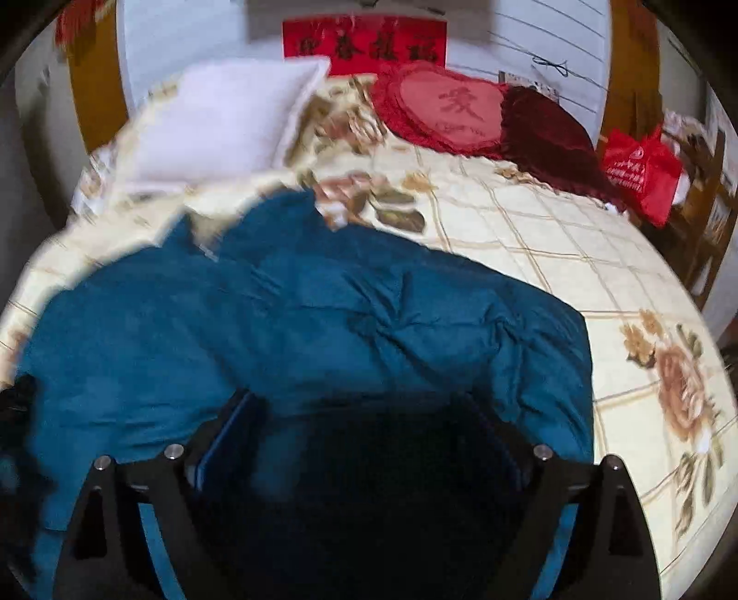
lens-to-point at (279, 355) distance	11.5 cm
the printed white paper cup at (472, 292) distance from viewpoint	No printed white paper cup visible
estimated 3D distance, the jacket at (300, 323) to the point at (353, 514)	8.0 cm
distance camera to the point at (589, 215)	37.2 cm
